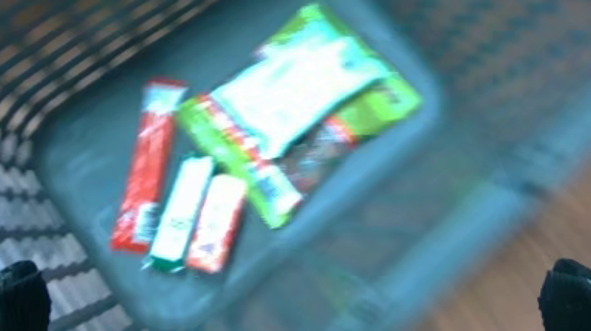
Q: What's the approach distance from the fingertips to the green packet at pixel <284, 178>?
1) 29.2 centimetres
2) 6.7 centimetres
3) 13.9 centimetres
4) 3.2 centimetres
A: 1) 29.2 centimetres
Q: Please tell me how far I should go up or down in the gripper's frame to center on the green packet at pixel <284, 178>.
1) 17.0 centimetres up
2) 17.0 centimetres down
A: 2) 17.0 centimetres down
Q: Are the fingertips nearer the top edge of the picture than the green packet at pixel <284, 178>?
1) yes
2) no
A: 2) no
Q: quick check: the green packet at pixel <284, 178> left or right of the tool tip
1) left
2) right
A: 1) left
